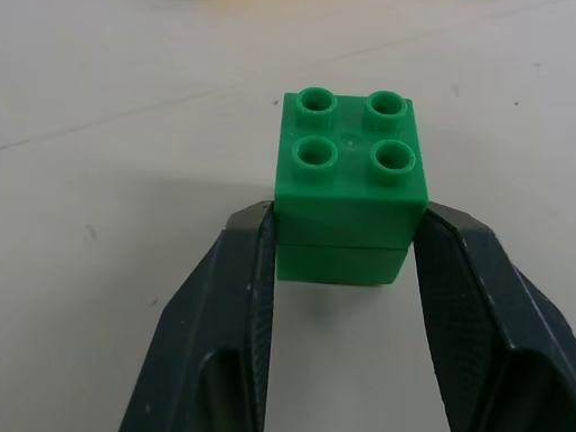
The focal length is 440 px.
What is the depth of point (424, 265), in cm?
9.4
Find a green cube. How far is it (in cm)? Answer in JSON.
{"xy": [349, 190], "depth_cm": 9.0}
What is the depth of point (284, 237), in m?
0.10
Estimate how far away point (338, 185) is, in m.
0.09
